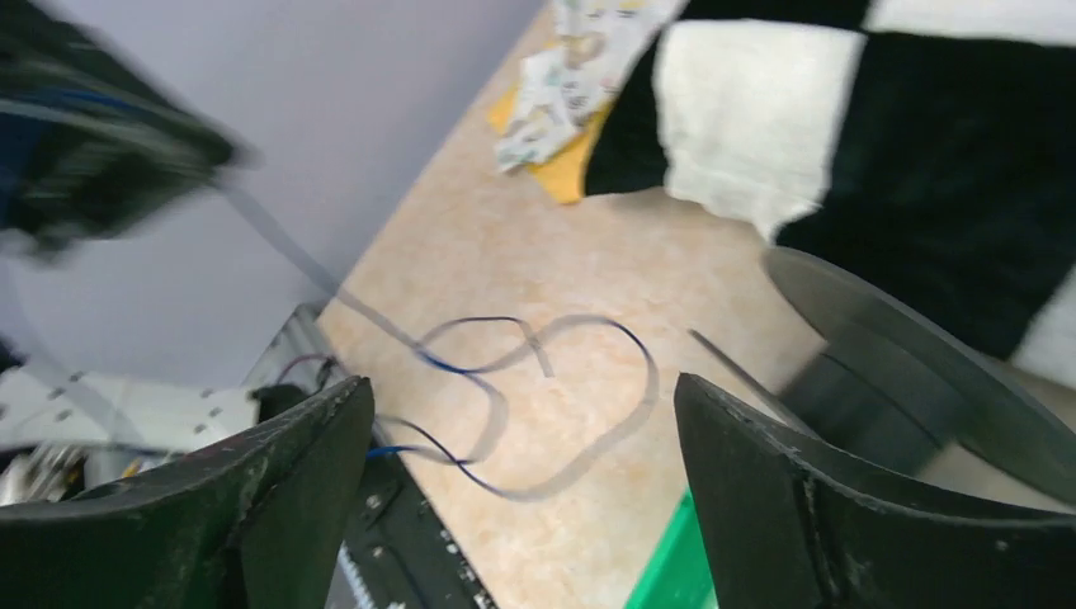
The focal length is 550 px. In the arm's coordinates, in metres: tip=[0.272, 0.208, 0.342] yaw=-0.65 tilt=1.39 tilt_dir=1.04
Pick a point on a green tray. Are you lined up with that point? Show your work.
Green tray: pixel (685, 580)
Where the gripper would land if lowered straight down: (773, 518)
Gap right in the image ≈ -0.057 m
Gap up in the image ≈ -0.041 m
Image right, in the arm's axes = (cos(yaw), sin(yaw)) = (cos(-0.65), sin(-0.65)) = (0.796, -0.605)
Image up, in the arm's axes = (-sin(yaw), cos(yaw)) = (0.605, 0.796)
Move = gap right × image right + gap up × image up = -0.057 × (0.796, -0.605) + (-0.041) × (0.605, 0.796) = (-0.070, 0.002) m
Target = tip + move = (0.272, 0.208) + (-0.070, 0.002) = (0.202, 0.210) m
Length of the move = √((-0.070)² + 0.002²) = 0.070 m
Lined up (within 0.02 m)? 0.070 ≥ 0.02, so no
